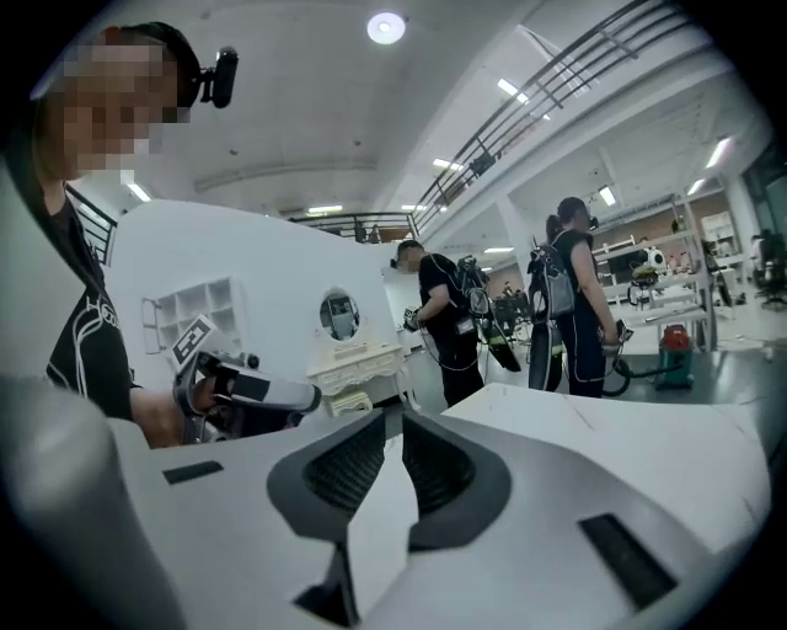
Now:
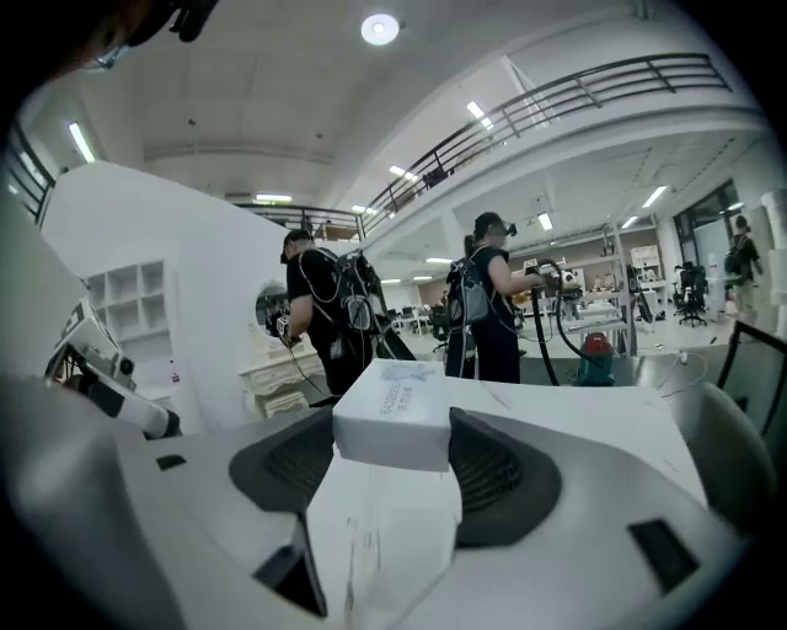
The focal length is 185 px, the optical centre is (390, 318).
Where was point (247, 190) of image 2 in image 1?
[299, 205]
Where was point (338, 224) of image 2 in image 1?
[391, 225]
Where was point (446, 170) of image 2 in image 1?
[493, 154]
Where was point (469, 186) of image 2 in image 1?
[520, 168]
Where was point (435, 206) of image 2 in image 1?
[488, 193]
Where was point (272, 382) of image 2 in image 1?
[338, 383]
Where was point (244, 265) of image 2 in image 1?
[306, 275]
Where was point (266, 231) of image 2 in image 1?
[324, 242]
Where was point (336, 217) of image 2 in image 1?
[387, 218]
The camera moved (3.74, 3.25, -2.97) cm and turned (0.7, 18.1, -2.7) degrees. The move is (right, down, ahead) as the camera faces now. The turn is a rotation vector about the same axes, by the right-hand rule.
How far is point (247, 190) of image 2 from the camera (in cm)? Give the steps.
Match in image 1: (299, 205)
Lens distortion: too large to triangulate
Estimated depth ≈ 408.2 cm
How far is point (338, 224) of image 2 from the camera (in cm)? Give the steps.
Match in image 1: (391, 225)
Lens distortion: too large to triangulate
Estimated depth ≈ 424.4 cm
